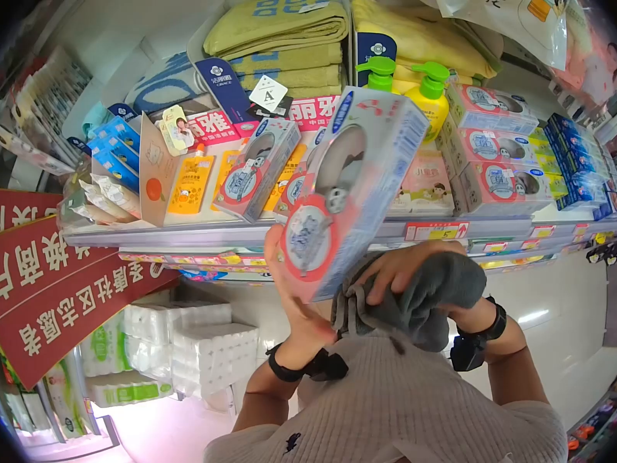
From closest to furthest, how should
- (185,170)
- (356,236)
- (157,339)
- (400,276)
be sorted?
(400,276), (356,236), (185,170), (157,339)

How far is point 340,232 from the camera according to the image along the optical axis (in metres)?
0.15

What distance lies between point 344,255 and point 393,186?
58 millimetres

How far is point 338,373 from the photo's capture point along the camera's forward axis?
26.9 centimetres

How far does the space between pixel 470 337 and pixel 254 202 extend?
32.2 centimetres

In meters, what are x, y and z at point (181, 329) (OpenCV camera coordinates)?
(-0.613, 0.465, 0.951)

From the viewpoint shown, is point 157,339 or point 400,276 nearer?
point 400,276

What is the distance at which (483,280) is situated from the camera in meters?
0.12

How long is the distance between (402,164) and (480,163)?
187mm

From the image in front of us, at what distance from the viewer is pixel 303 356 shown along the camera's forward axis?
10.26 inches

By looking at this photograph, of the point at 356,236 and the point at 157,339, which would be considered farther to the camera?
the point at 157,339

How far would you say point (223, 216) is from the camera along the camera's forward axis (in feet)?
1.14

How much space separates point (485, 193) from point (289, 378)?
0.34 metres

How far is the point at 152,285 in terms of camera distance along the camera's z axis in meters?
1.03

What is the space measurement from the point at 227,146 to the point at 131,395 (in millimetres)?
1429

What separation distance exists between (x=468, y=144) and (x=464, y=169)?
36 mm

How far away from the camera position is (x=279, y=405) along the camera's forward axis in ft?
0.94

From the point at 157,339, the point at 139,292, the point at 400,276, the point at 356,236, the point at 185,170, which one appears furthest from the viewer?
the point at 139,292

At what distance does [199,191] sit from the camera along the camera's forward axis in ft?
1.18

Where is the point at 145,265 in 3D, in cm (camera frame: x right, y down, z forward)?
(-82.5, 17.2, 98.7)

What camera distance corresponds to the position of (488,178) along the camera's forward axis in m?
0.23

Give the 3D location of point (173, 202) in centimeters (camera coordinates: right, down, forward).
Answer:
(-23.5, -5.1, 36.6)
